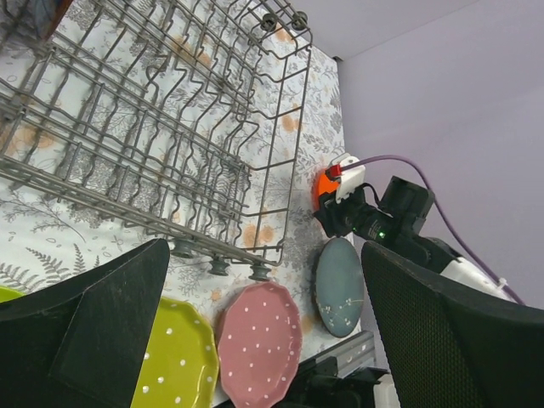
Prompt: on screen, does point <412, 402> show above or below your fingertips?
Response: below

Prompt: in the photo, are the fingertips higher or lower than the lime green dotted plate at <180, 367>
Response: higher

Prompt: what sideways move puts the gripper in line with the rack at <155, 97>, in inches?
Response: left 5.9

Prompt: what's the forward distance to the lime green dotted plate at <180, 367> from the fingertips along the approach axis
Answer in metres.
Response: 0.030

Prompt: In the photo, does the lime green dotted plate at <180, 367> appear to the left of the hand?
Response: yes

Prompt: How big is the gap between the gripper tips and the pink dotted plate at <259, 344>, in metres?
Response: 0.435

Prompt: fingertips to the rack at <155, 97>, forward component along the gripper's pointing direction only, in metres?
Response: 0.319

